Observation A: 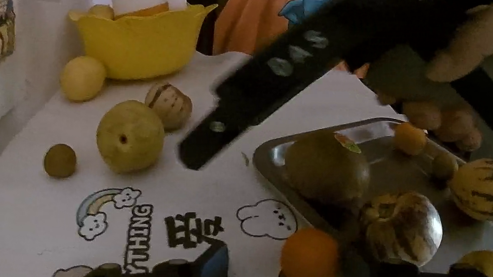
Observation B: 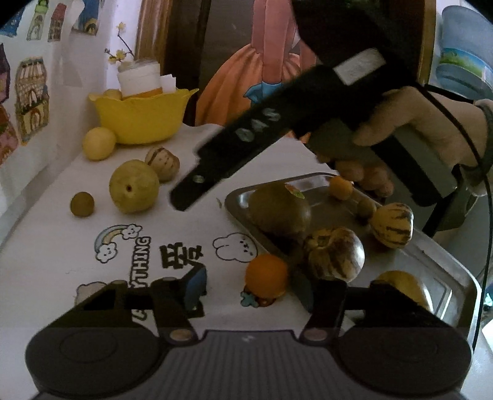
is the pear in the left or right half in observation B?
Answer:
Left
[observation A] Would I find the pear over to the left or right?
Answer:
Left
